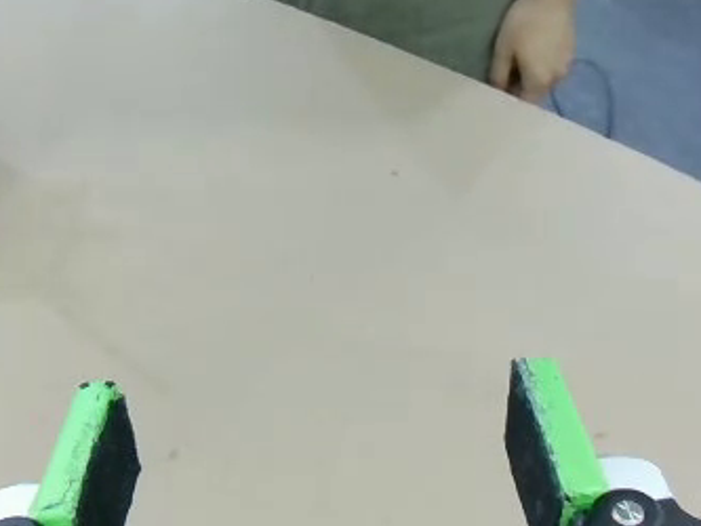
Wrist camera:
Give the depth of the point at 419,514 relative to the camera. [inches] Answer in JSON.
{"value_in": 13.7}
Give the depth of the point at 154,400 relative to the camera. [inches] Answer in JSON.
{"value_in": 15.2}
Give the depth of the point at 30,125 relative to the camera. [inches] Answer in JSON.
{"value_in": 19.6}
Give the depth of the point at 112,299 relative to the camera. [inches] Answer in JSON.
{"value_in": 16.5}
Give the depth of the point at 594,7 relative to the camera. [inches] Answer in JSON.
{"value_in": 71.1}
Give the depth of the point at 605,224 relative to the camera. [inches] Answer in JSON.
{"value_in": 16.8}
